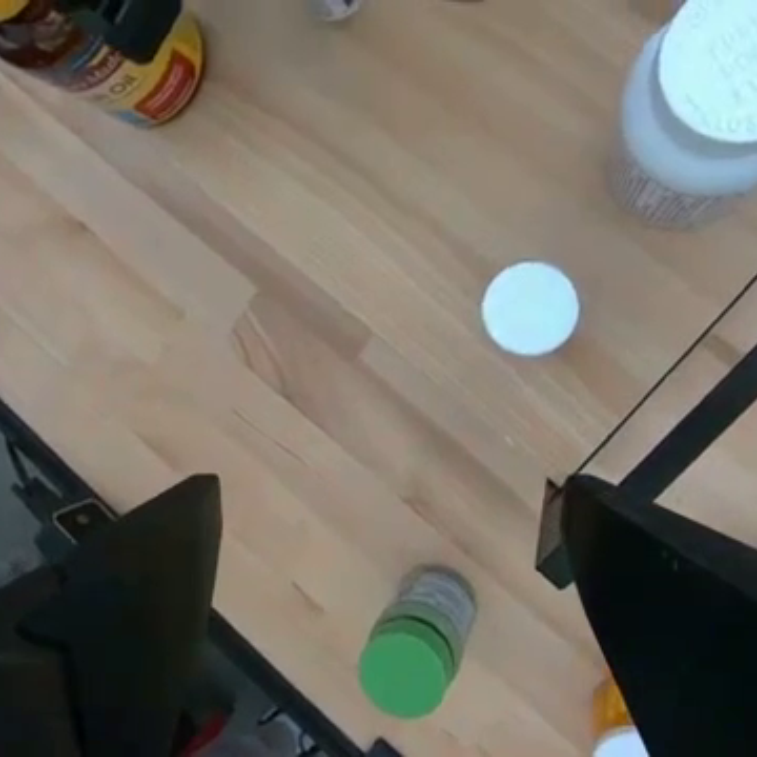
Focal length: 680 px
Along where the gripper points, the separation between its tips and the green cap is seventeen centimetres.
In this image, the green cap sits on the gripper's right.
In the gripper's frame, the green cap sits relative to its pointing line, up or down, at eighteen centimetres down.
